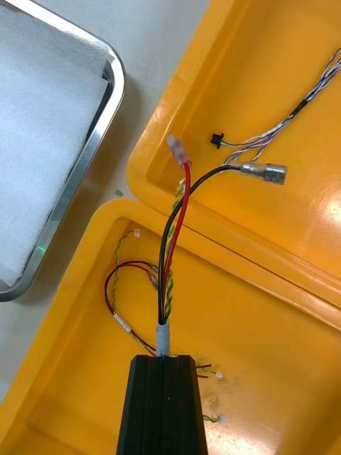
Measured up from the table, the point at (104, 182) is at 0.0 cm.
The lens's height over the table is 27.7 cm.
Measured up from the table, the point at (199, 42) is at 6.7 cm.
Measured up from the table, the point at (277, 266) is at 6.4 cm.
